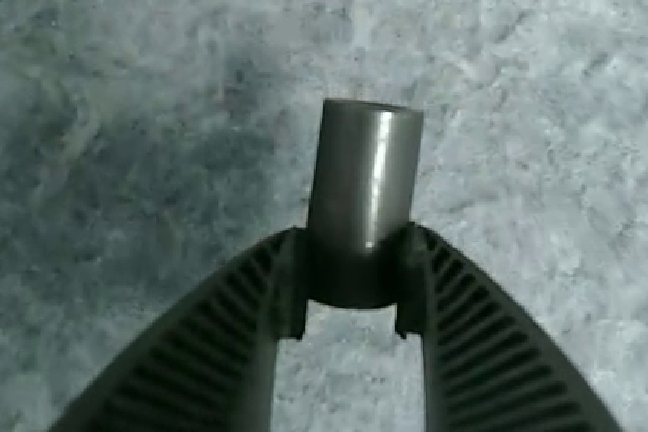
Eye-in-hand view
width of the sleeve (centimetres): 1.8
